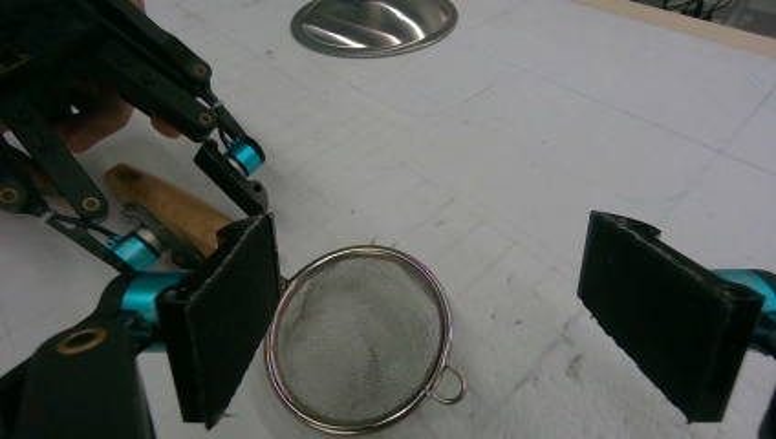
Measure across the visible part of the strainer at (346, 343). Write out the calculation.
Actual size ≈ 7.2 cm
Edge pixels: (267, 370), (449, 310)
Apparent size = √((449 - 267)² + (370 - 310)²) = 192 px
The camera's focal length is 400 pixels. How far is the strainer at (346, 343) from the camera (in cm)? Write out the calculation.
Depth = focal length · actual size / apparent size = 400 · 7.2 / 192 = 15.0 cm
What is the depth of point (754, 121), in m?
0.23
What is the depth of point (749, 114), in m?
0.24
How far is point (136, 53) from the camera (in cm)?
16.1
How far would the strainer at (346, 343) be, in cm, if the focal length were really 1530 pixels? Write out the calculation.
Depth = focal length · actual size / apparent size = 1530 · 7.2 / 192 = 57.4 cm
